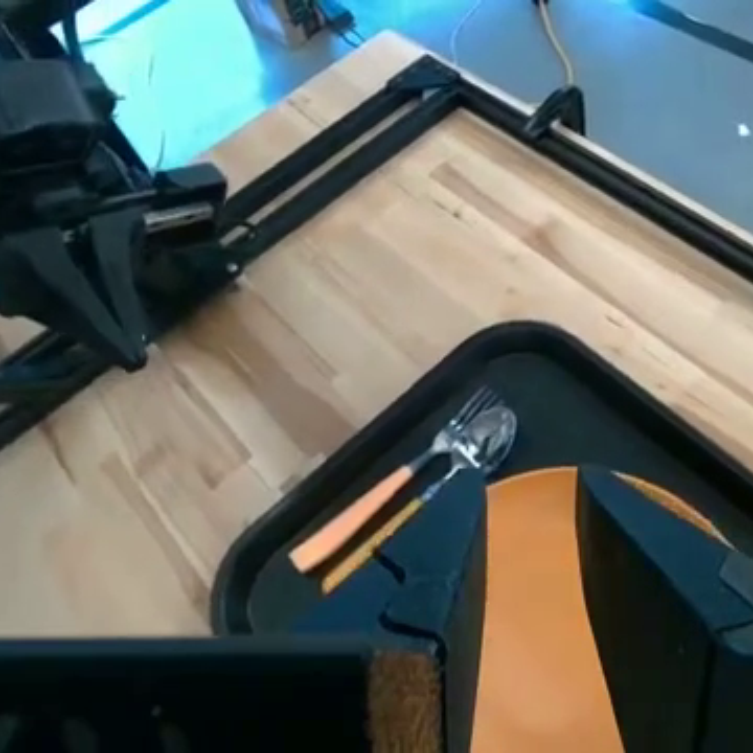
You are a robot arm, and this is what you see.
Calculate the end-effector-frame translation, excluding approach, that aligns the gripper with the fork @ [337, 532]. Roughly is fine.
Left by 11 cm / down by 23 cm

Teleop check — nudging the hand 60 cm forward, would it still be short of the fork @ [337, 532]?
No

